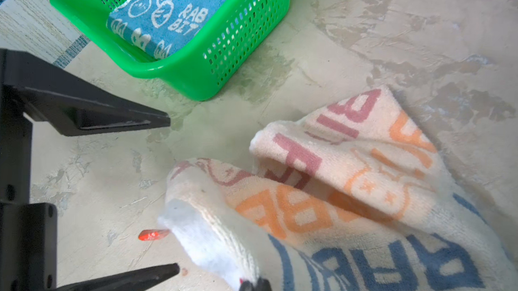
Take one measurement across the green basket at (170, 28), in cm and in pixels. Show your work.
True size ≈ 24.6 cm
Edge pixels: (79, 28), (272, 28)
Size in pixels = 272 − 79 = 193 px
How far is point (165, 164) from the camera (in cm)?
30.2
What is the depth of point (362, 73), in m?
0.267
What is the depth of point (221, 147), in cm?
28.7
